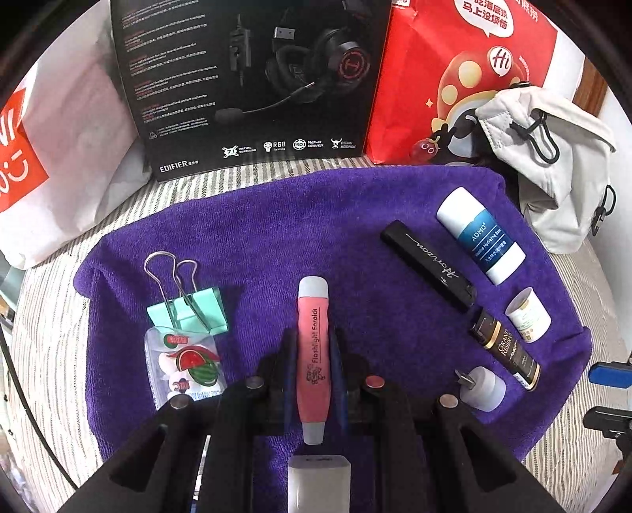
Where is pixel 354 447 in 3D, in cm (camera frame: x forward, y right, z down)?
(10.1, 2.2, 9.0)

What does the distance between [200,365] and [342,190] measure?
0.13 meters

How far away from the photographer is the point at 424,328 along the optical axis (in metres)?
0.14

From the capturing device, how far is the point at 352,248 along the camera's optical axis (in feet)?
0.52

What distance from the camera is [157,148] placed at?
0.16 metres

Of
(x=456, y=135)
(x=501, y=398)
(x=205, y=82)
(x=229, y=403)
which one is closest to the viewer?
(x=229, y=403)

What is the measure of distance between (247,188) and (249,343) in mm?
92

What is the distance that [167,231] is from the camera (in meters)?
0.13

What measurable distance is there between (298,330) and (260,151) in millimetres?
167

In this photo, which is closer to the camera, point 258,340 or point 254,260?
point 258,340

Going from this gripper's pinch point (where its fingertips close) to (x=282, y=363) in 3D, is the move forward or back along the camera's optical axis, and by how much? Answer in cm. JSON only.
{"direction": "back", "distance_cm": 3.8}

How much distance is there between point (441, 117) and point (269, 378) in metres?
0.24

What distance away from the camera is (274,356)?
0.322 feet

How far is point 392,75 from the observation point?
0.469 feet

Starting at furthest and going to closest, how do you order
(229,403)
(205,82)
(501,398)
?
(205,82) > (501,398) > (229,403)

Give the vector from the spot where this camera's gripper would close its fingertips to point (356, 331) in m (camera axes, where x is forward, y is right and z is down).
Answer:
(0.002, 0.025, -0.002)

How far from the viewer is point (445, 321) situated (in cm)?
13.7

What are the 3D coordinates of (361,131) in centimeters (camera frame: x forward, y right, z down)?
(19.9, 4.7, -13.5)

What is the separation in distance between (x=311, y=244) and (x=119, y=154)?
19.1 centimetres

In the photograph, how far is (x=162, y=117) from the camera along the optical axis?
0.463ft

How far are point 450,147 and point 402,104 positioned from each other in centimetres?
7.4

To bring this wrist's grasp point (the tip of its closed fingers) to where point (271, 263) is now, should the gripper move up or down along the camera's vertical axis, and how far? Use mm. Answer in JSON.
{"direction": "up", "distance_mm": 41}

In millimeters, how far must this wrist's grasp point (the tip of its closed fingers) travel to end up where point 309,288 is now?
27

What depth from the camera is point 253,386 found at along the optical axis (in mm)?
78

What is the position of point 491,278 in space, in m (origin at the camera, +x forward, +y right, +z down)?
(0.147, 0.135, 0.004)

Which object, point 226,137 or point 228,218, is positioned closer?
point 228,218

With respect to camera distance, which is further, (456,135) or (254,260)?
(456,135)
